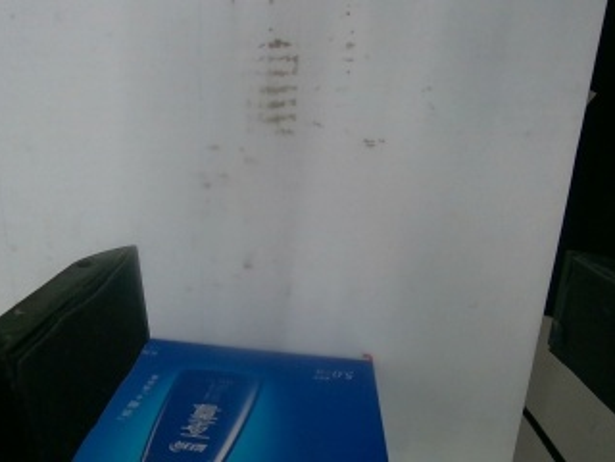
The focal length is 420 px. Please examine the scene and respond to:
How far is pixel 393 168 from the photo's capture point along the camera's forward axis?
1.109 ft

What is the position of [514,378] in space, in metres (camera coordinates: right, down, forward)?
(0.186, 0.132, 0.374)

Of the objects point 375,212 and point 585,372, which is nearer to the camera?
point 585,372

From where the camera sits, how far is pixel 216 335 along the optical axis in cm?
37.8

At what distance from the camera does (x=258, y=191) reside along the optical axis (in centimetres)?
34.8

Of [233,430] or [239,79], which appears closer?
[233,430]

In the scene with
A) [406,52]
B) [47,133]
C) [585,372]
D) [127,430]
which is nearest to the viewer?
[585,372]

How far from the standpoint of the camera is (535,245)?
1.137ft

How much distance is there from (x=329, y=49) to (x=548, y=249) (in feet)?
0.793

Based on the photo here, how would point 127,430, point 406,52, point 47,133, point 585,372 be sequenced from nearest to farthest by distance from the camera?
point 585,372
point 127,430
point 406,52
point 47,133

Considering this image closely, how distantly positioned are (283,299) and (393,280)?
0.097m

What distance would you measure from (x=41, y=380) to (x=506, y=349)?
0.385m

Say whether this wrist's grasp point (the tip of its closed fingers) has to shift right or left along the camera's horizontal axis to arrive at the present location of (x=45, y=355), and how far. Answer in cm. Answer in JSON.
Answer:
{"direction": "left", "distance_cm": 4.7}

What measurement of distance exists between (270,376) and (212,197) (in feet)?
0.507

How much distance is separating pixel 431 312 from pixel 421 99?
179 mm

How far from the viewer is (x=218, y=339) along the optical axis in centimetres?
37.9

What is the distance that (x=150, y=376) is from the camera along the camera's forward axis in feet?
1.056

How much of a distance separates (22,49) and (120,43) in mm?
83

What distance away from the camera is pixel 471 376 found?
14.80 inches

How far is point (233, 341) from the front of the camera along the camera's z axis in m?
0.379

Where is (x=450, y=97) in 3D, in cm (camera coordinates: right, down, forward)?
(11.1, -10.4, 32.4)

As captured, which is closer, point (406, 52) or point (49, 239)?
point (406, 52)

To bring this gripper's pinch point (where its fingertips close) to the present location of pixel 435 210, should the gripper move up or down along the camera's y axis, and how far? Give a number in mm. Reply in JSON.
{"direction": "up", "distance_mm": 24}

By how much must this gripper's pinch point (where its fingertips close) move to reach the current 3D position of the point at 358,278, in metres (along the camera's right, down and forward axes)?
(0.035, 0.033, 0.246)

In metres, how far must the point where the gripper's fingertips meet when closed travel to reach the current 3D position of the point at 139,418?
0.232

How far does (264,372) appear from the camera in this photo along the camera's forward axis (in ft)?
1.120

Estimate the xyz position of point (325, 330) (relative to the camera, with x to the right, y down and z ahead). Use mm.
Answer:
(16, 88, 372)
